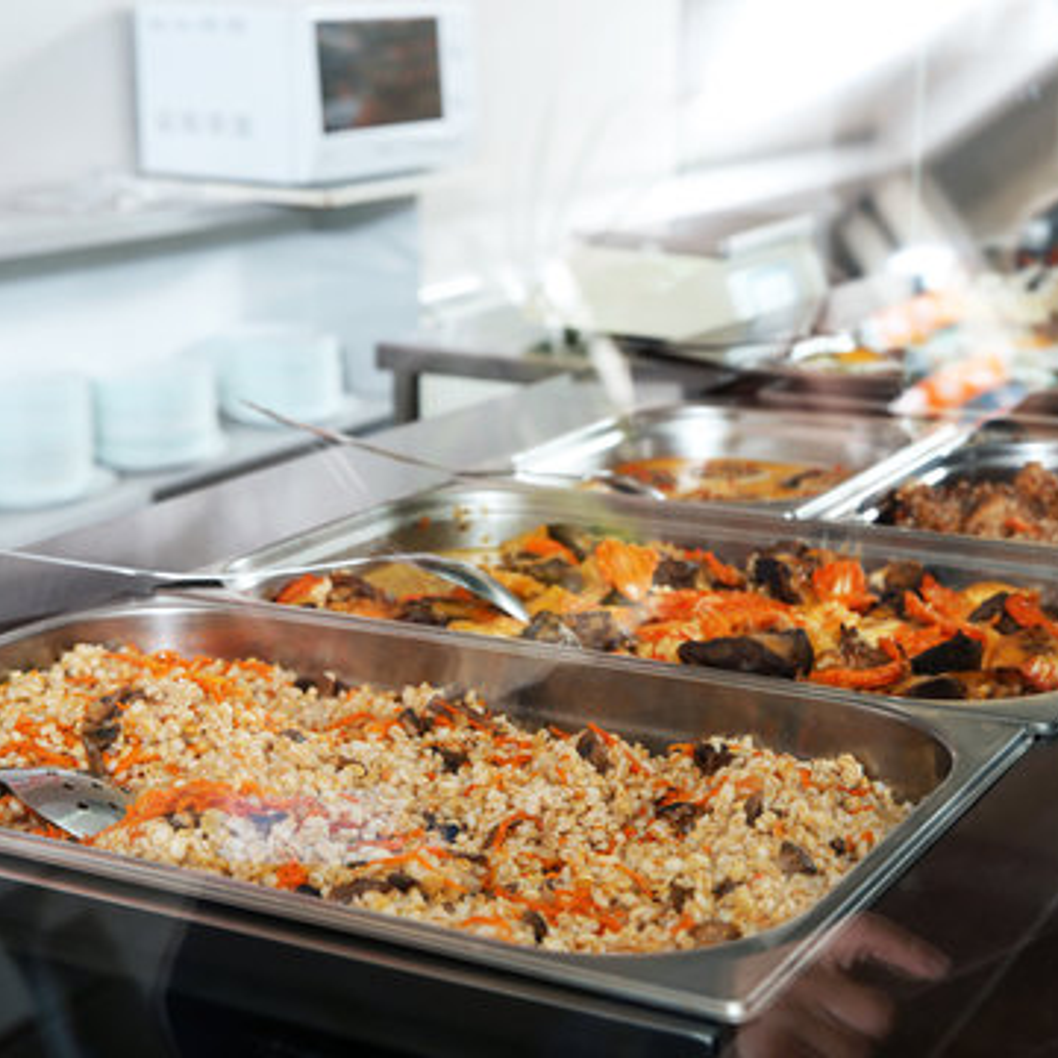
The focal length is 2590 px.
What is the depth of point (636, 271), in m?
2.087
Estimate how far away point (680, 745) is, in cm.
122.8
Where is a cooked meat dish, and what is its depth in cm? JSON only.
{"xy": [412, 803], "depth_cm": 113.7}
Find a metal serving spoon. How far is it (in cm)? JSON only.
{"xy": [277, 571], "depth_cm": 140.0}
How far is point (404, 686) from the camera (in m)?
1.305
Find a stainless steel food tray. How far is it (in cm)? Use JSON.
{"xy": [527, 697], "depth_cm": 127.5}
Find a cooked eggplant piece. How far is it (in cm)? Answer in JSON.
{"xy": [753, 653], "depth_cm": 126.4}
